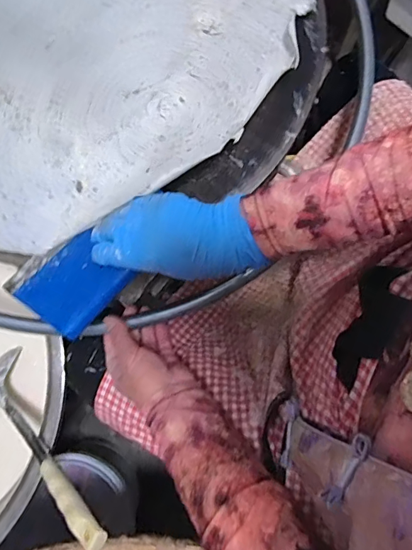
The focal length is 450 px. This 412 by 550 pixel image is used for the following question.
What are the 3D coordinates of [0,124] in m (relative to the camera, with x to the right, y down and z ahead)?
(-0.234, -0.178, 0.494)

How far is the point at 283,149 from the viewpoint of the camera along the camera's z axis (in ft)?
1.581

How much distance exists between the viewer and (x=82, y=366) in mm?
575

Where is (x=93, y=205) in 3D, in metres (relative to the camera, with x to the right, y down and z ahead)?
(-0.122, -0.082, 0.482)

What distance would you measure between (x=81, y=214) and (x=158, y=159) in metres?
0.101

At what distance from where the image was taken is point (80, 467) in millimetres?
836

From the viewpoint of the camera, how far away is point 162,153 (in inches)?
18.69

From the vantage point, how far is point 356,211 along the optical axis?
34.2 centimetres

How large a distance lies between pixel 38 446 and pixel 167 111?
45.5 cm

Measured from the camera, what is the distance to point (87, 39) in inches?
19.71

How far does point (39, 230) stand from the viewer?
1.576ft

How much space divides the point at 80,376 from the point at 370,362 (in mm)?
352

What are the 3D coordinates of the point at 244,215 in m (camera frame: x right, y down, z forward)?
(0.032, -0.054, 0.368)

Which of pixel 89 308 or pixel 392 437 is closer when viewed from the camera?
pixel 392 437

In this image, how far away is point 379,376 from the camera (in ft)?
1.127

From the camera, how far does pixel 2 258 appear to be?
481 millimetres

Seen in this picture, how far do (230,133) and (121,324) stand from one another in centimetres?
22.7

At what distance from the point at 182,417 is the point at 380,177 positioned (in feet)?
0.863

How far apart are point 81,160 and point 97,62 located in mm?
122
